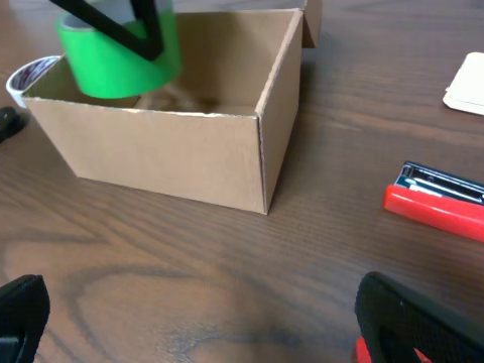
The distance separating the box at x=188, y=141 from the fingertips is 5.3in.
